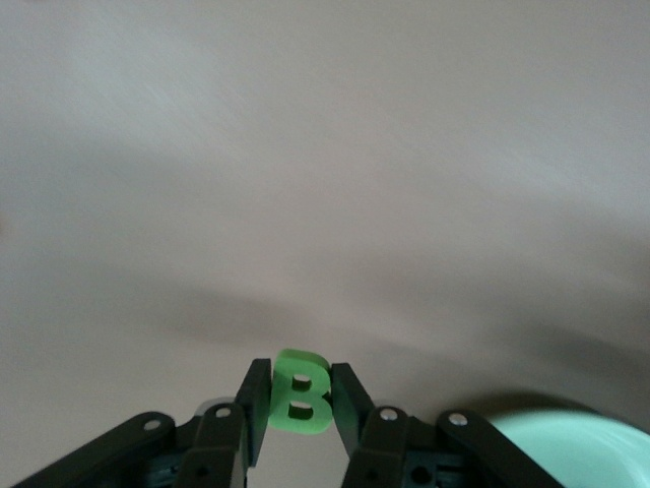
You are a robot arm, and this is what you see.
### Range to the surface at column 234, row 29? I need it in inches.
About 8.3 inches

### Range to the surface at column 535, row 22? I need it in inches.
About 8.3 inches

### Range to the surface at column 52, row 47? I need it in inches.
About 8.4 inches

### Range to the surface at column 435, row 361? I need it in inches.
About 9.4 inches

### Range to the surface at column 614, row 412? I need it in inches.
About 9.6 inches

